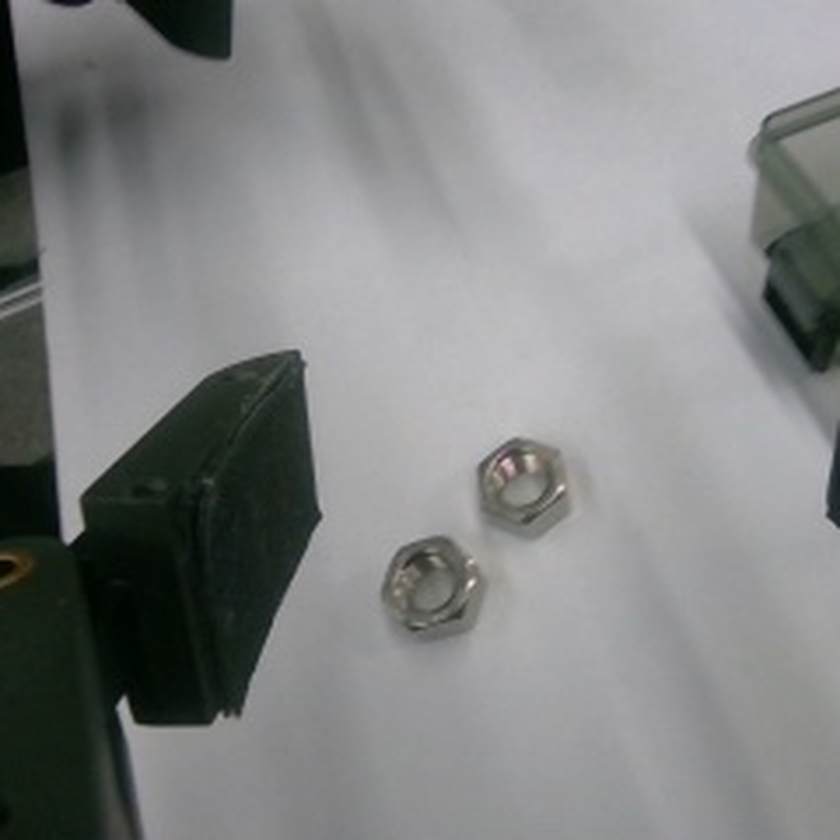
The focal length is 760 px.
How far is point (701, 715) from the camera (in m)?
0.163
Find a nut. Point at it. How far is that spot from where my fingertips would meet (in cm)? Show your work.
Where the fingertips would meet: at (580, 464), depth ≈ 11.2 cm
Nut: at (432, 561), depth ≈ 18.4 cm
Ahead = object depth - fingertip depth = 18.4 - 11.2 = 7.2 cm
Right of the fingertips ≈ -3.0 cm
Down from the fingertips ≈ 2.8 cm
Total distance = sqrt(ahead^2 + right^2 + down^2) = sqrt(7.2^2 + (-3.0)^2 + 2.8^2) = 8.3 cm
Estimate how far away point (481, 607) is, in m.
0.181
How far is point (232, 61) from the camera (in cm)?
29.6
